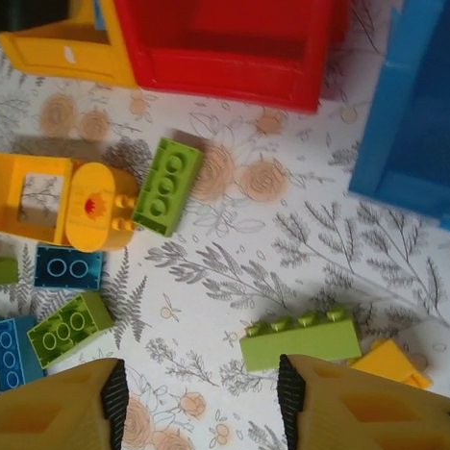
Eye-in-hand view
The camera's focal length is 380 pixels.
Q: With respect to the picture, does the lime green brick at pixel [326, 336] head down or up to reach the green lego at pixel [177, 162]?
A: up
Q: Based on this photo, does the lime green brick at pixel [326, 336] appear left of the end effector? Answer yes or no.
A: no
Q: So in this frame, is the gripper off to the left or the right of the green lego at pixel [177, 162]?
A: right
